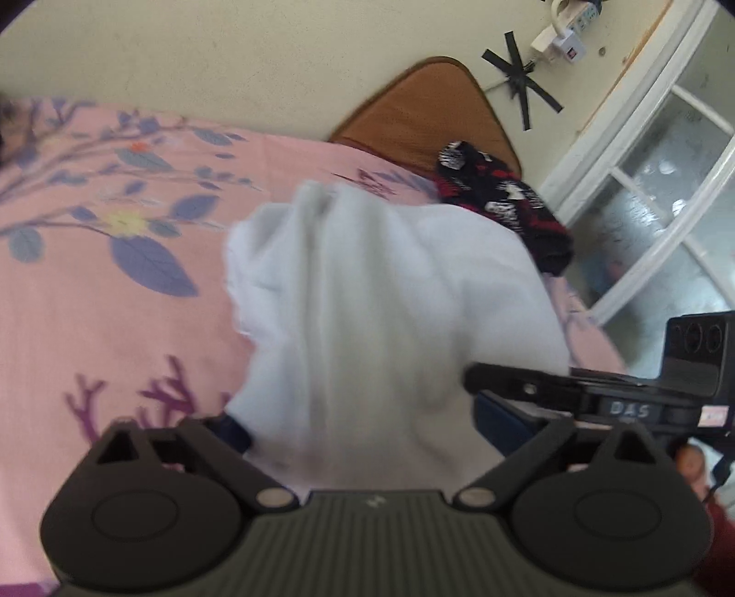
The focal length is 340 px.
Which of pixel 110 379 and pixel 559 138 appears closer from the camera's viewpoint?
pixel 110 379

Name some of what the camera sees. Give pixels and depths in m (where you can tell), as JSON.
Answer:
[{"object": "pink floral bedsheet", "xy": [115, 299], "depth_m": 0.146}, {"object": "brown mat", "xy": [432, 106], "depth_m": 0.426}, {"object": "white-framed window", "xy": [653, 161]}]

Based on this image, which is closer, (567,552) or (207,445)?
(567,552)

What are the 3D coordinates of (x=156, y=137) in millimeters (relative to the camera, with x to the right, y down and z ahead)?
(-232, -188, 270)

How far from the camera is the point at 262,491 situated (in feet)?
0.200

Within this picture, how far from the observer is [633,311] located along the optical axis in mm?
527

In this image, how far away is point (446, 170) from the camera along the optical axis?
1.544 ft

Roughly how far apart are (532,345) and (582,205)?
0.658 metres

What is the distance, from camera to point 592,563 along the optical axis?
0.116 ft

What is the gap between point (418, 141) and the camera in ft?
1.529

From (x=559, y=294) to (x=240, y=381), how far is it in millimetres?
475

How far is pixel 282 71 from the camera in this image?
0.332 meters

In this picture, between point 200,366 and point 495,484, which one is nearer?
point 495,484

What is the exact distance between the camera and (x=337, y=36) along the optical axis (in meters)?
0.315

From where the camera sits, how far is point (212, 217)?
22.9cm

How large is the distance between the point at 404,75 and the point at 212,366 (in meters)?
0.438

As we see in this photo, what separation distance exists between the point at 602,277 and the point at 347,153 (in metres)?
0.571

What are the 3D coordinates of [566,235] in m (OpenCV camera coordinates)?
(0.279, -0.117, 0.436)
